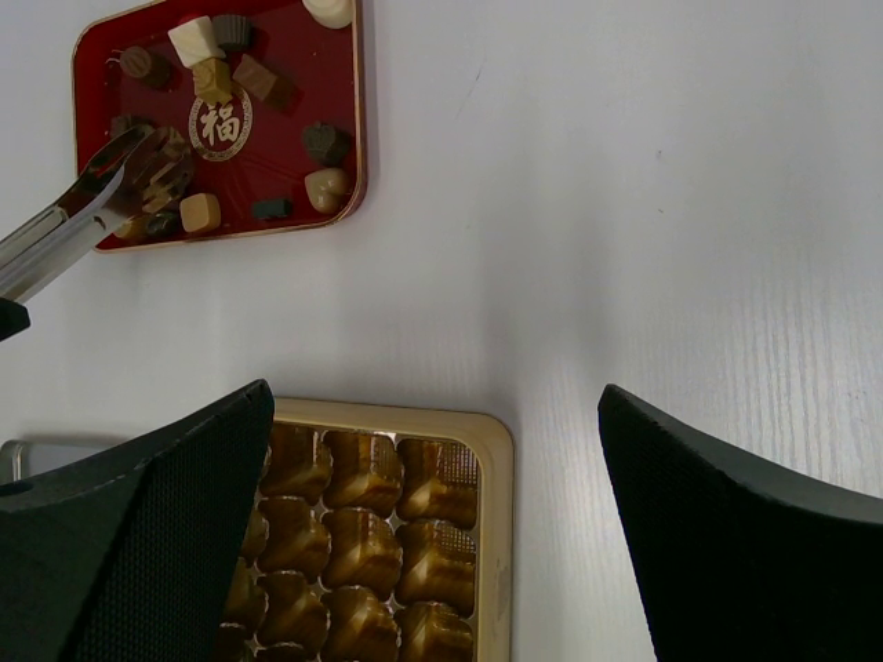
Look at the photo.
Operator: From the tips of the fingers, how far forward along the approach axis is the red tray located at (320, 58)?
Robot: 10.5 in more.
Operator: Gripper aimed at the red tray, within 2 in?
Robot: No
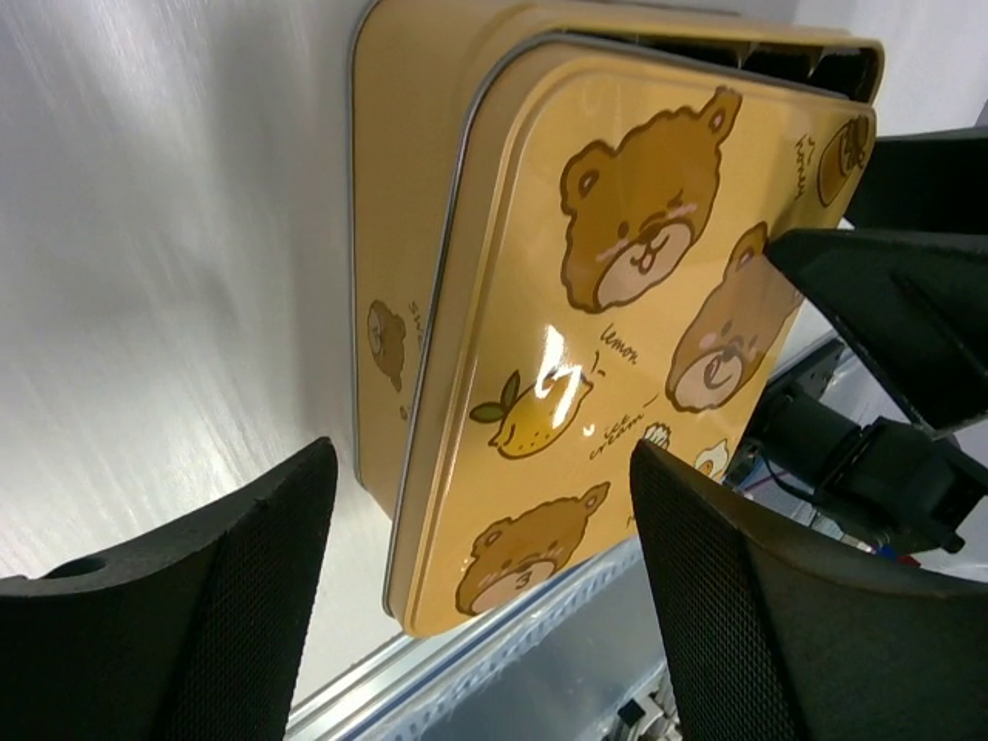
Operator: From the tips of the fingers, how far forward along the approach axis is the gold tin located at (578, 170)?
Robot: 1.2 in more.
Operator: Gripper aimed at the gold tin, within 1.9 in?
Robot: No
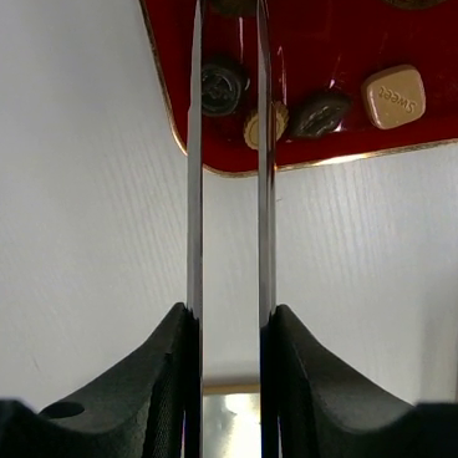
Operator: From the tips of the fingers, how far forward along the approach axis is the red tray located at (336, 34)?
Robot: 5.5 in more.
